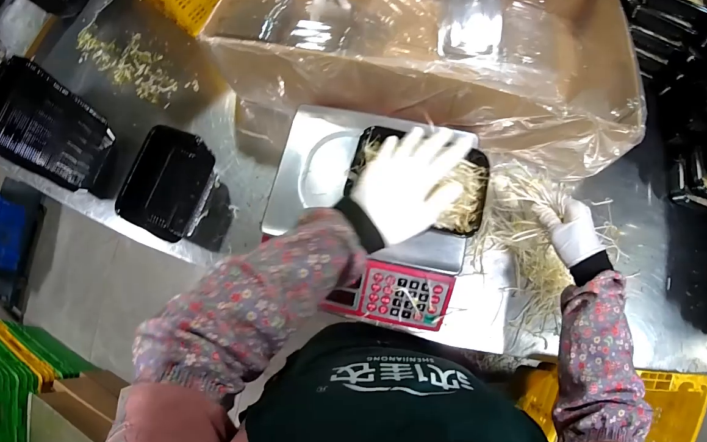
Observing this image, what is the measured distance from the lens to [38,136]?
496 millimetres

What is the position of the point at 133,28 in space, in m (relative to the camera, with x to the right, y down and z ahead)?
(-0.651, -0.556, 0.861)

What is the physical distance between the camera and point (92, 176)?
27.27 inches

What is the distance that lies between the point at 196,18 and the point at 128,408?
2.624ft

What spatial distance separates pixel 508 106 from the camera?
1.571 feet

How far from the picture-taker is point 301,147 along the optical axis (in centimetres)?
58.0

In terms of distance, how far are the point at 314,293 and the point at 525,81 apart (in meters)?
0.60

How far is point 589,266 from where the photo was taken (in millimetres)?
396

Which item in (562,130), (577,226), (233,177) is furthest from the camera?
(233,177)

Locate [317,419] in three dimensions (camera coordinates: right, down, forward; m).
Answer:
(-0.027, 0.163, 0.276)

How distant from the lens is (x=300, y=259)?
34.9 centimetres

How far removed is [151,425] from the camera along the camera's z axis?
20.9 cm

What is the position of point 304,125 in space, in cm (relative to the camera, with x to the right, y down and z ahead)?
(-7.8, -15.3, 58.5)

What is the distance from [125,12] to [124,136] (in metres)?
0.52

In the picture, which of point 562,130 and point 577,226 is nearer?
point 577,226

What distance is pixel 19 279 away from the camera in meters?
1.40

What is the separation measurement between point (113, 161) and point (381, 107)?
603 millimetres

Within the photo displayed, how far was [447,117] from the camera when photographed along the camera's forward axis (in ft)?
1.85

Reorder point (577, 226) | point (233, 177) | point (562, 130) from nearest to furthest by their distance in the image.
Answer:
point (577, 226), point (562, 130), point (233, 177)

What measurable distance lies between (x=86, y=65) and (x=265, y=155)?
69.0 cm

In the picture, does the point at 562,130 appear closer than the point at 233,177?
Yes

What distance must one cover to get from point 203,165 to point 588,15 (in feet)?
2.91
